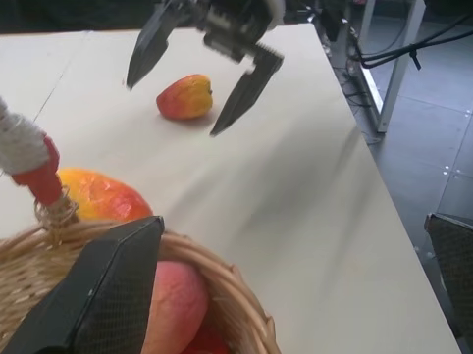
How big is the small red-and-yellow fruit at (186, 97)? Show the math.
True size ≈ 6.9 cm
Opposite edges: (156, 102), (211, 94)
Size in pixels = √((211 − 156)² + (102 − 94)²) = 56 px
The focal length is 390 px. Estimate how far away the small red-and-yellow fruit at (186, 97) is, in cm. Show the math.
Distance from the camera = focal length × true size / size in pixels = 390 × 6.9 / 56 = 48.1 cm
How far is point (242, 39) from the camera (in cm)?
27.3
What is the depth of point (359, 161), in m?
0.414
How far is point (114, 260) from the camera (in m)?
0.072
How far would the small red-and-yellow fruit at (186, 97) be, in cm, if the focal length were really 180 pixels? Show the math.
Distance from the camera = focal length × true size / size in pixels = 180 × 6.9 / 56 = 22.2 cm
